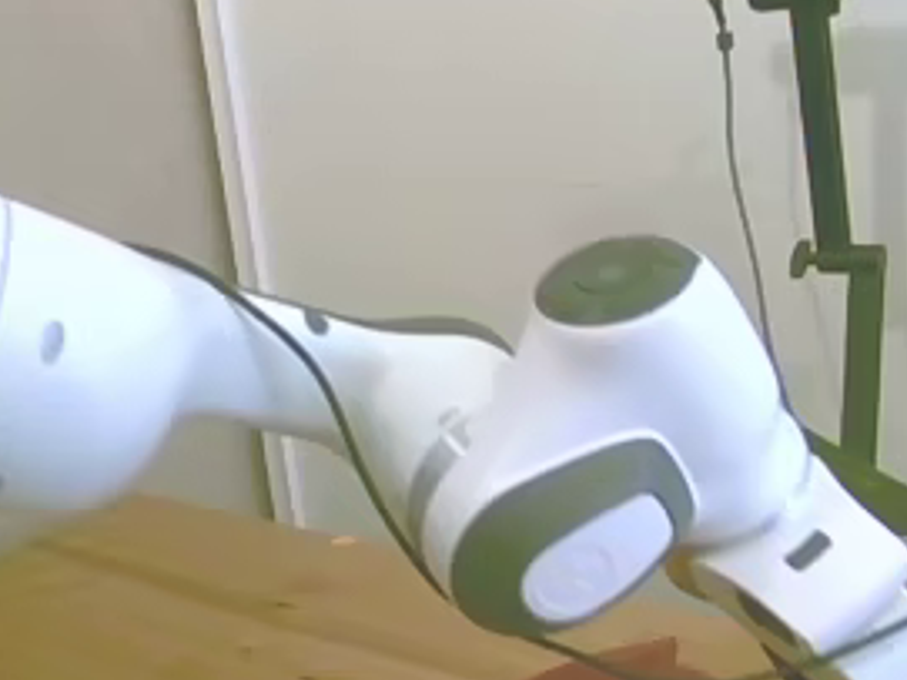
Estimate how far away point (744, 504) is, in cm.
57.9
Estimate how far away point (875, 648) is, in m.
0.571
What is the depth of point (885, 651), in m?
0.571
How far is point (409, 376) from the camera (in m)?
0.614
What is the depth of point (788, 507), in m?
0.587
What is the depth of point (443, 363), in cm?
61.3
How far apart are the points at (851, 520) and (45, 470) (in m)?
0.350
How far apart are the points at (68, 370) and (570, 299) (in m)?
0.210
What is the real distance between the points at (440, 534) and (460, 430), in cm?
4.6
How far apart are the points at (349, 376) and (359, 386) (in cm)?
0.7
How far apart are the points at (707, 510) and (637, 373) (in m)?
0.087
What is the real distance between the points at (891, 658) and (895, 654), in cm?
0.2
